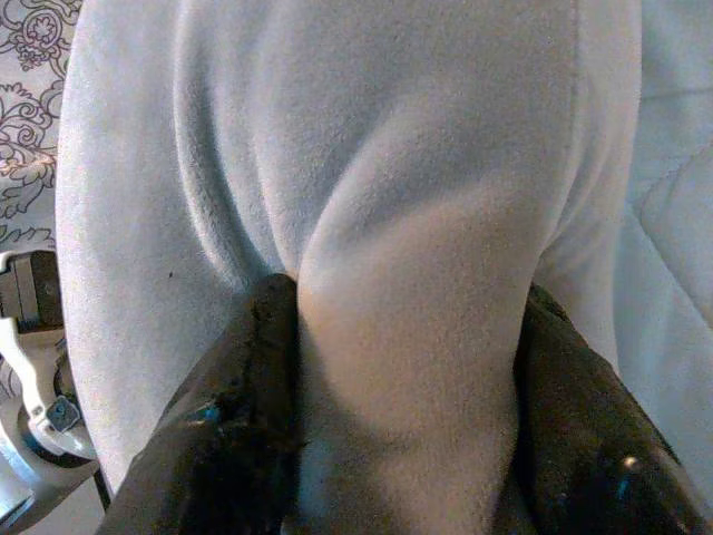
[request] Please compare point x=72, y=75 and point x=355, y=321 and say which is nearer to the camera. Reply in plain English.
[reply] Point x=355, y=321, it seems.
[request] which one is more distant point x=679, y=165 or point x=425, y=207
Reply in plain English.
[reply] That's point x=679, y=165.
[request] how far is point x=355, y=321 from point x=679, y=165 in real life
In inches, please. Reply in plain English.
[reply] Looks like 5.2 inches.
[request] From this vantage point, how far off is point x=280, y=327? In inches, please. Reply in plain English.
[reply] That's 3.1 inches.
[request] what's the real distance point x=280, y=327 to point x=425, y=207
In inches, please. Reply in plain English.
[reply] About 1.2 inches apart.
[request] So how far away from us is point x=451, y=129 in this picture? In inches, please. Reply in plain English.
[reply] Close to 2.7 inches.
